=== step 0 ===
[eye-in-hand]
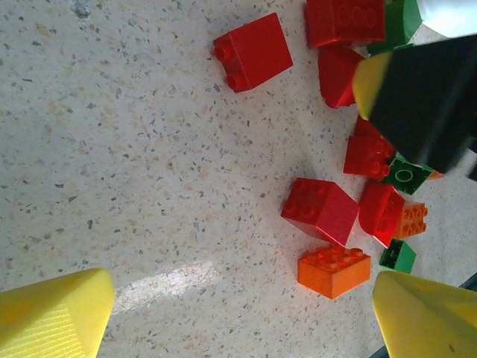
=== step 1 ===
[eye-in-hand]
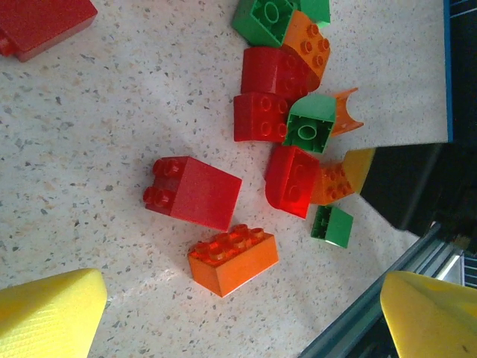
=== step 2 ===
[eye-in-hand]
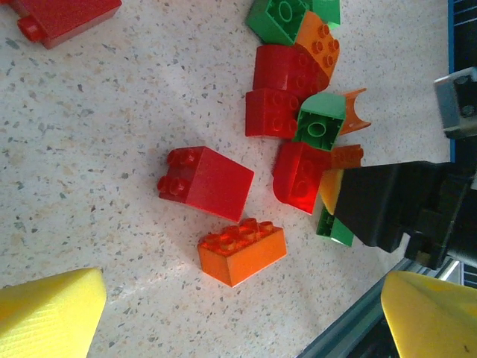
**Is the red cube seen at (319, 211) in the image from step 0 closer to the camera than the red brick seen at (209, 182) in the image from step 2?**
No.

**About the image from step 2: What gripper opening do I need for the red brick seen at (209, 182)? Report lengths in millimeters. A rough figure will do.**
31

